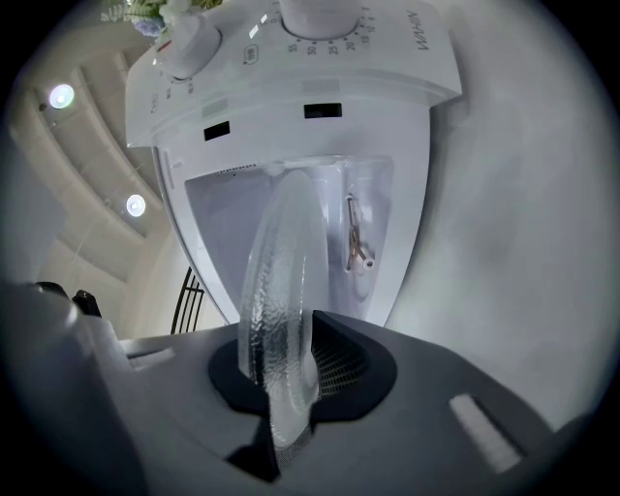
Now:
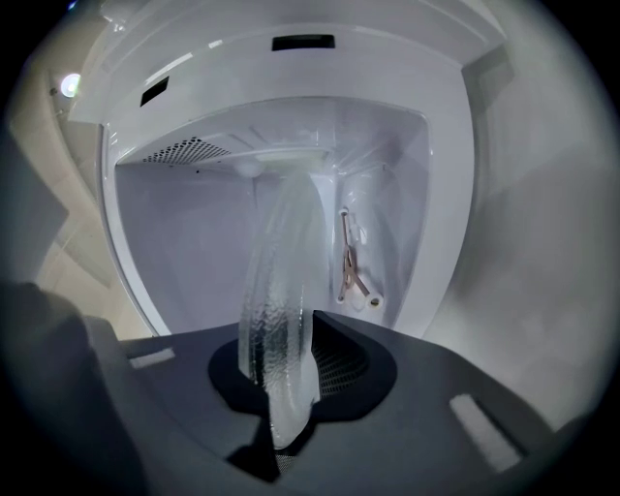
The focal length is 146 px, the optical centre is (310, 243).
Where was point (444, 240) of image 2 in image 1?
[404, 224]
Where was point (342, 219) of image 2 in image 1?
[348, 203]
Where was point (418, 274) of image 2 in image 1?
[389, 243]
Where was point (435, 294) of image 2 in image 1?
[403, 256]
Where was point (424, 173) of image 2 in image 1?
[390, 188]
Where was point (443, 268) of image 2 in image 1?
[406, 241]
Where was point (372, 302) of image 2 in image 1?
[368, 264]
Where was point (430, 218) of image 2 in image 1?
[393, 213]
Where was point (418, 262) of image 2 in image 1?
[388, 236]
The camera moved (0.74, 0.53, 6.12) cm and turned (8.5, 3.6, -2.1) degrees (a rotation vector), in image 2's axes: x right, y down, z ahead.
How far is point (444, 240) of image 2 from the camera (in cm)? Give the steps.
In image 1: (404, 224)
Lens distortion: too large to triangulate
Depth by eye ~ 5.7 cm
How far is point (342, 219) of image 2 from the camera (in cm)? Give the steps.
In image 1: (348, 203)
Lens distortion: small
Corrected for the turn = (348, 203) rotated by (-8.5, -3.6, 2.1) degrees = (338, 227)
Shift in y = 227 - 219 = 8 px, too small to triangulate
Depth by eye ~ 24.5 cm
